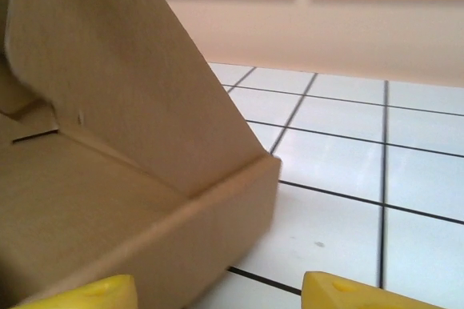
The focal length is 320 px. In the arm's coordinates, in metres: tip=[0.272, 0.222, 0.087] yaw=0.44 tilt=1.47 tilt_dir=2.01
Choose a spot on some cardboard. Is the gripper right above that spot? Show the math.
Cardboard: at (150, 186)
Going straight down, the gripper lands: below the image
Error right in the image ≈ -0.055 m
Error up in the image ≈ 0.152 m
Image right, in the arm's axes = (cos(yaw), sin(yaw)) = (cos(0.44), sin(0.44)) = (0.905, 0.426)
Image up, in the arm's axes = (-sin(yaw), cos(yaw)) = (-0.426, 0.905)
Move = error right × image right + error up × image up = -0.055 × (0.905, 0.426) + 0.152 × (-0.426, 0.905) = (-0.115, 0.114) m
New position = tip + move = (0.272, 0.222) + (-0.115, 0.114) = (0.157, 0.336) m
Length of the move = √((-0.115)² + 0.114²) = 0.162 m
Lined up (within 0.02 m)? 0.162 ≥ 0.02, so no
